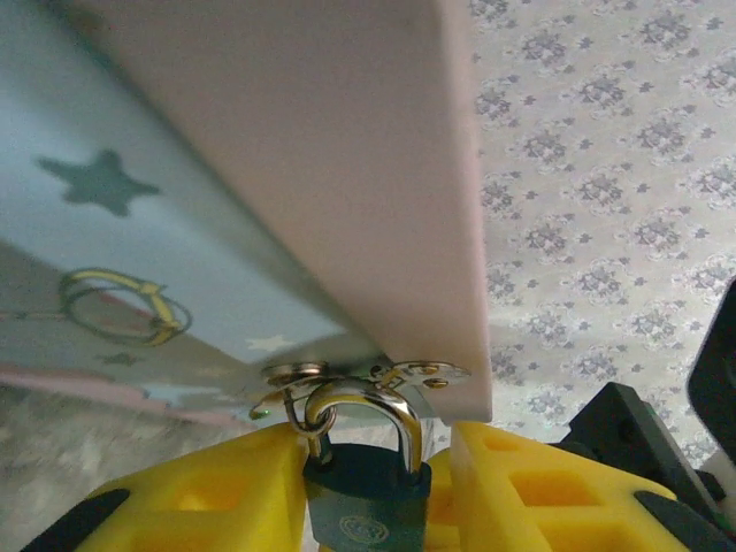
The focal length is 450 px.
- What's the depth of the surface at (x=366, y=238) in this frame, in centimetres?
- I'd say 5.8 cm.
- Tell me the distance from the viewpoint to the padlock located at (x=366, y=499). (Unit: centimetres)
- Estimated at 7.9 cm.
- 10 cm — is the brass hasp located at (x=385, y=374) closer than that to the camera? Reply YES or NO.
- YES
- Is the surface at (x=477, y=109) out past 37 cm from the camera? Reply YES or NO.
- YES
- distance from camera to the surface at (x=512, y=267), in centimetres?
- About 58.8 cm.
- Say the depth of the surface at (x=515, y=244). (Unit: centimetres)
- I'd say 58.2 cm.
